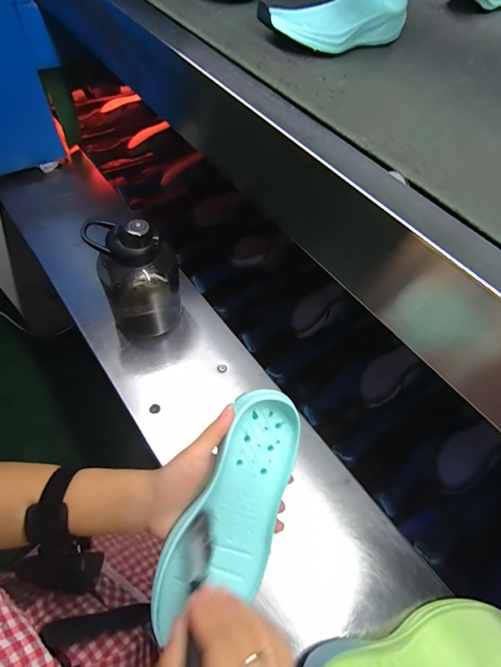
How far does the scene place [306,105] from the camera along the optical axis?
0.357m

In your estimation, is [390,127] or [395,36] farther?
[395,36]

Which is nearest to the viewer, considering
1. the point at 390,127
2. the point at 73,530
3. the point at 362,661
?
the point at 73,530

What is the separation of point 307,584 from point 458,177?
0.540 m

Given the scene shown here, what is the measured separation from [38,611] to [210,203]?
2.727 feet

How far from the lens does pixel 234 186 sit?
2.918 ft

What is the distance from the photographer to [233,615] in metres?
0.231

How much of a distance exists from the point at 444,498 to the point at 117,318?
2.177ft

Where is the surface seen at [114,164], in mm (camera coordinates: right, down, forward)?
(-425, -529, 1094)

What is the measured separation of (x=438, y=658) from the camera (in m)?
0.434

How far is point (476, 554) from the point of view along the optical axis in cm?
55.8

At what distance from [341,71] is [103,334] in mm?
547

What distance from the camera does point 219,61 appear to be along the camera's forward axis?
1.250 ft

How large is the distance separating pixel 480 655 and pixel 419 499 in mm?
208

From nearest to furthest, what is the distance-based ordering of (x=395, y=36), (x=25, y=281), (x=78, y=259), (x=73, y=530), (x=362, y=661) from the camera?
(x=73, y=530), (x=362, y=661), (x=395, y=36), (x=78, y=259), (x=25, y=281)

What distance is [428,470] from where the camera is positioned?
0.612m

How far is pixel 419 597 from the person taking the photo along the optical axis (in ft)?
1.587

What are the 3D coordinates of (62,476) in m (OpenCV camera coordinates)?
(-0.172, 0.131, 0.321)

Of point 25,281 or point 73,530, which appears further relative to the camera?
point 25,281

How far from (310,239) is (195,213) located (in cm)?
30.5

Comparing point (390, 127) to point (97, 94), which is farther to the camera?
point (97, 94)

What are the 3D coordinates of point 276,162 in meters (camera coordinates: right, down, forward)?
(0.065, -0.420, 0.860)

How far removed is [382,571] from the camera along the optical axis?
503 millimetres
